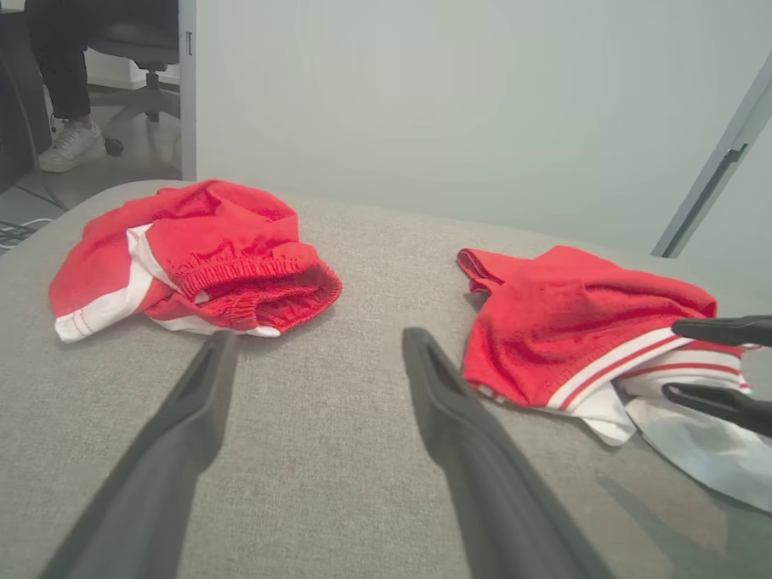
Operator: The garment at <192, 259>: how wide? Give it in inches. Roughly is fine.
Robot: Approximately 7 in
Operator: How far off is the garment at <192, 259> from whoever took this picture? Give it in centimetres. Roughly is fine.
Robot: Approximately 27 cm
